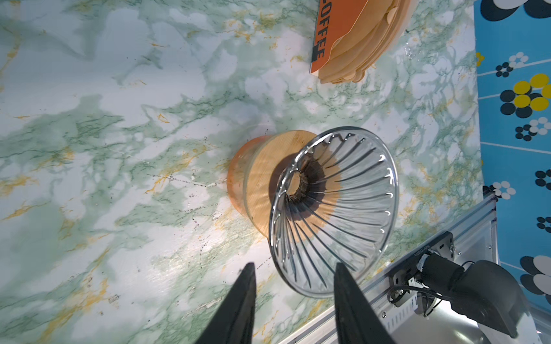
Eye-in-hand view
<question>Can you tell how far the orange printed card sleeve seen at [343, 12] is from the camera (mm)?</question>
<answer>239 millimetres</answer>
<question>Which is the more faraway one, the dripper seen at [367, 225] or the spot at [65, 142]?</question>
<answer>The spot at [65, 142]</answer>
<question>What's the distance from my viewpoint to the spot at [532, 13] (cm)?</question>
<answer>38 centimetres</answer>
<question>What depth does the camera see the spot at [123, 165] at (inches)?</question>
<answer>9 inches</answer>
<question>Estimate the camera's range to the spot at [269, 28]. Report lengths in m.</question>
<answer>0.27 metres</answer>
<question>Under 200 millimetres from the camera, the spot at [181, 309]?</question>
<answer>No</answer>
